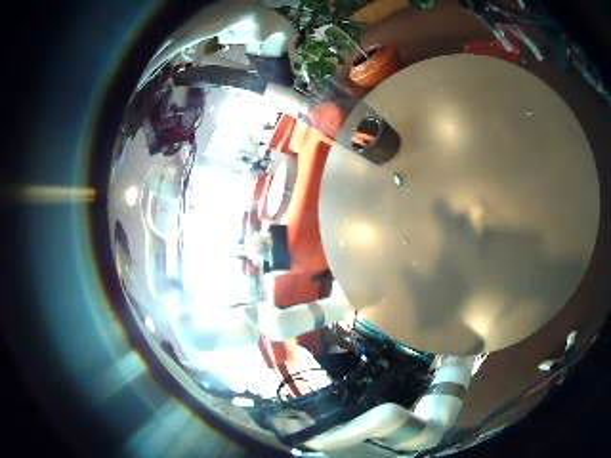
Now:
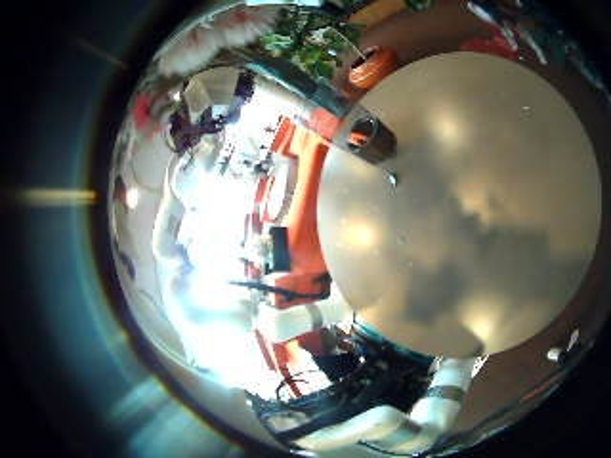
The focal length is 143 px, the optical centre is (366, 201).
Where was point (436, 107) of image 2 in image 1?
[438, 108]
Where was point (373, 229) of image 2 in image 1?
[376, 230]
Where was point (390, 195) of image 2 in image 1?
[393, 196]
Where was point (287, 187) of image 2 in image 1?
[286, 185]
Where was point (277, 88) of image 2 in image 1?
[277, 85]
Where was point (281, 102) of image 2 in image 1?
[281, 99]
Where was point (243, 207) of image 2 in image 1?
[241, 204]
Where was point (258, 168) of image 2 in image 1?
[257, 166]
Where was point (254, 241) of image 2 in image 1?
[254, 239]
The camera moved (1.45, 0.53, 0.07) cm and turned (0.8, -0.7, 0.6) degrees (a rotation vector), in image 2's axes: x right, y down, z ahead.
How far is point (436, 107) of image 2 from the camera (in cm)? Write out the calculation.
Same point in image 1: (438, 108)
Lens distortion: too large to triangulate
Depth by eye ≈ 31.4 cm
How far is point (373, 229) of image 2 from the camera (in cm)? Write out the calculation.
Same point in image 1: (376, 230)
Lens distortion: small
Without the rotation = (376, 230) rotated by (-0.8, 0.7, -0.6) degrees = (378, 232)
Parallax in x = 378 - 373 = 5 px, too small to triangulate
Depth by eye ≈ 37.6 cm
